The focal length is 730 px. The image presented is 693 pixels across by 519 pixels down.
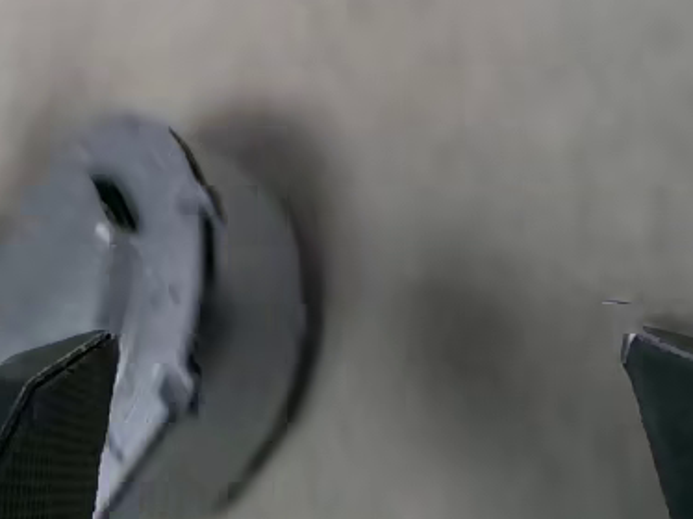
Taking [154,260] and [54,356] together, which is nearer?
[54,356]

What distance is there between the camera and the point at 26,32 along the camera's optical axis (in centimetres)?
27.7

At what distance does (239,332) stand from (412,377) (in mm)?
31

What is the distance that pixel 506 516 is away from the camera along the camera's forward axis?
0.112m

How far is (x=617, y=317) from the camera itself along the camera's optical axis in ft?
0.361

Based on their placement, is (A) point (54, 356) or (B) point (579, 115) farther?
(B) point (579, 115)

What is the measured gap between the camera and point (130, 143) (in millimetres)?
145

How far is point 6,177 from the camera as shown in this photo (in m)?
0.262

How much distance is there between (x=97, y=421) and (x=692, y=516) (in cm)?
7.1

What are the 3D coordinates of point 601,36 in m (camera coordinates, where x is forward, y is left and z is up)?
(0.124, -0.041, 0.036)

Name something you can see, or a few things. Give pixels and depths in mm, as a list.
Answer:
- motor housing [260,330]: 133 mm

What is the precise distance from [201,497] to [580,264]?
0.083m

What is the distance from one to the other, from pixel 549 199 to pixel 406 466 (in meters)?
0.050

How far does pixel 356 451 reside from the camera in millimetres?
133

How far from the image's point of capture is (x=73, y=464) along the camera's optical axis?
80 millimetres

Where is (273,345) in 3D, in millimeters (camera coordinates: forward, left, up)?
(137, 14, -16)

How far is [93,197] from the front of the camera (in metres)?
0.147
